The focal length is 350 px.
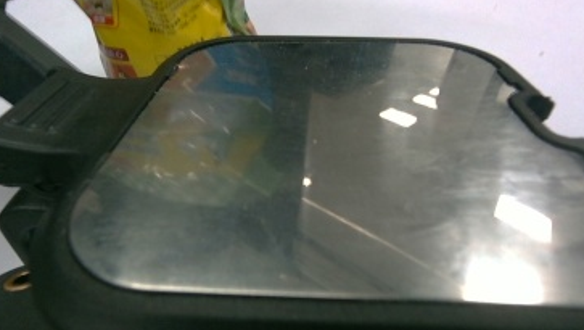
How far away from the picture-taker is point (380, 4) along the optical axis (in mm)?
264

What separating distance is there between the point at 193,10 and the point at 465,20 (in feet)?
0.587

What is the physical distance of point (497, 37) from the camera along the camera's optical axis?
218 millimetres

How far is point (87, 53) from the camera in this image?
0.269 meters

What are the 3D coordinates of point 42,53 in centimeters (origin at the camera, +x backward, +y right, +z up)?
(-9.6, -6.8, 3.0)

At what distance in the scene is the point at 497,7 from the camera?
240mm

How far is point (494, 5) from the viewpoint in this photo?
242 mm

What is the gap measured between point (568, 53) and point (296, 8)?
0.181 meters

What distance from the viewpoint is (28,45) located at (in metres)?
0.095

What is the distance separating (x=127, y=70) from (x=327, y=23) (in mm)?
143

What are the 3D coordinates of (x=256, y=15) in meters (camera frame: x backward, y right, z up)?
(-0.277, -0.028, 0.118)

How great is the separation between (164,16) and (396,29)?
0.153 m

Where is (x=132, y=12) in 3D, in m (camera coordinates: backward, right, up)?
(-0.161, -0.073, 0.070)

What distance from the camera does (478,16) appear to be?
0.235m

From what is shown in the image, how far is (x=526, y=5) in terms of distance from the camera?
0.237m

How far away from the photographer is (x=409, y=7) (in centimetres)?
25.5
